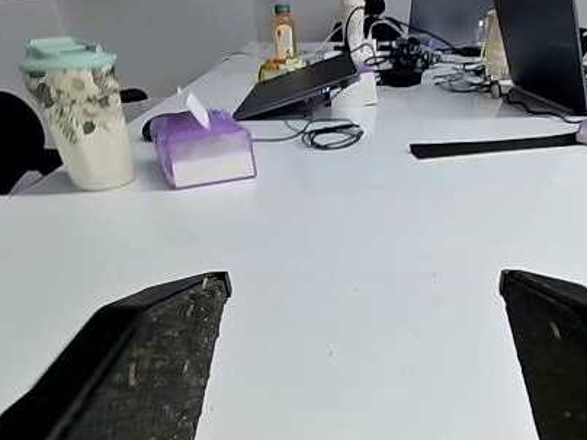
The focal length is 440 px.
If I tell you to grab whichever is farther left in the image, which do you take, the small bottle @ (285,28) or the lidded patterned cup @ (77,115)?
the lidded patterned cup
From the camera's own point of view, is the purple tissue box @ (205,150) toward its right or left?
left
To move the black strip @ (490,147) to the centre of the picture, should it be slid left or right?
left
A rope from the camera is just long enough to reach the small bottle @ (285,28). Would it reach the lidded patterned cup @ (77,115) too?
yes
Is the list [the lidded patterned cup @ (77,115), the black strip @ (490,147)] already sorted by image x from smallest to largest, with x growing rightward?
yes
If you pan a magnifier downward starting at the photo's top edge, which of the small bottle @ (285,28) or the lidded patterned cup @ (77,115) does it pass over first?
the small bottle
